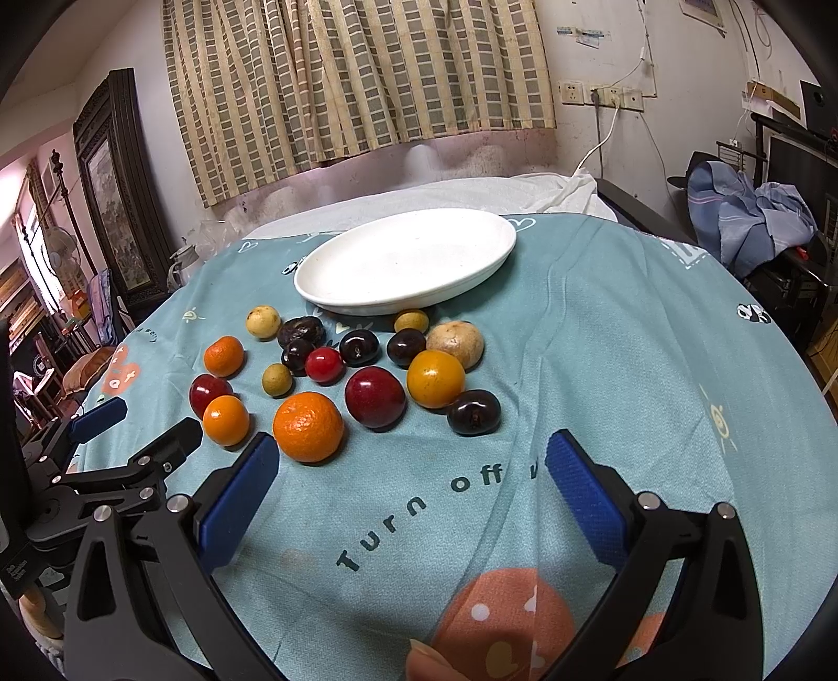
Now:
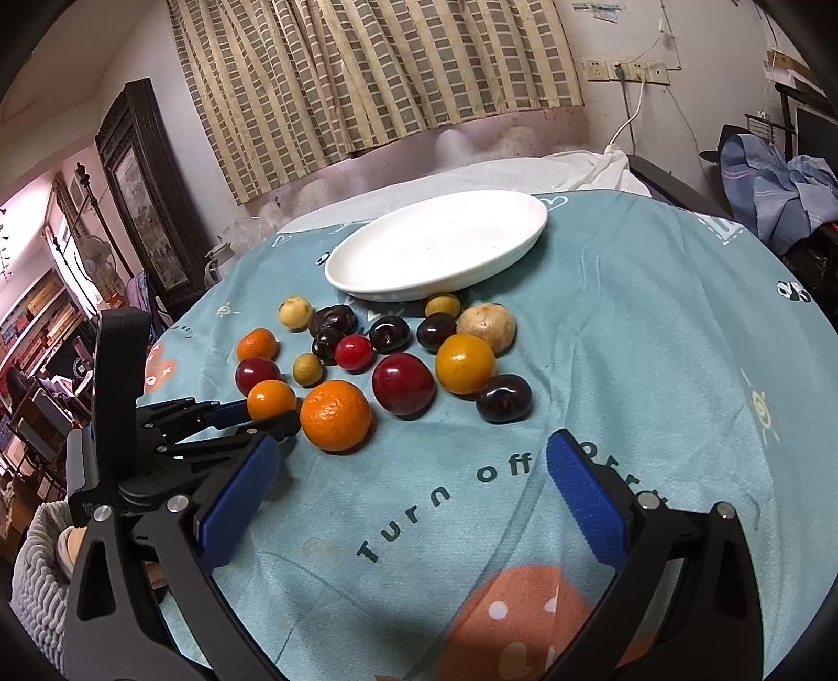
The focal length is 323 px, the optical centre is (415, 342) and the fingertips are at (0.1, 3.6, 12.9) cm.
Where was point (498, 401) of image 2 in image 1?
[469, 415]
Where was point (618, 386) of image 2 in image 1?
[581, 400]
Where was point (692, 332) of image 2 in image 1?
[652, 351]
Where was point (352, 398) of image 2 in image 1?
[325, 410]
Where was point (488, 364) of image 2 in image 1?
[459, 379]
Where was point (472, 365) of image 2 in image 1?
[444, 380]
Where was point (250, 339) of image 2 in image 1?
[218, 346]
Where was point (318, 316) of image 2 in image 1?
[287, 327]
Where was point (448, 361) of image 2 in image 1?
[419, 376]
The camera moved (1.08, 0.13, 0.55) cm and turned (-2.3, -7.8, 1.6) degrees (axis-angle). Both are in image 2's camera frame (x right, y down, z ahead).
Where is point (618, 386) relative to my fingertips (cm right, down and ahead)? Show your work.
Same point in image 1: (581, 400)
Lens distortion: too large to triangulate
Estimated depth ≈ 14.7 cm
Right of the camera ≈ 10.9 cm
Down from the camera ≈ 2.4 cm
From the fingertips = (right, down, depth) - fingertips = (10.9, 2.4, 14.7) - (0.1, 3.6, 12.9) = (10.8, -1.2, 1.8) cm
Between the fingers? no
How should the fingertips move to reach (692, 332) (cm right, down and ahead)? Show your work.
Same point in image 1: (652, 351)
Lens distortion: too large to triangulate
Estimated depth ≈ 13.8 cm
Right of the camera ≈ 16.3 cm
Down from the camera ≈ -0.6 cm
From the fingertips = (right, down, depth) - fingertips = (16.3, -0.6, 13.8) - (0.1, 3.6, 12.9) = (16.2, -4.2, 0.9) cm
Between the fingers? no
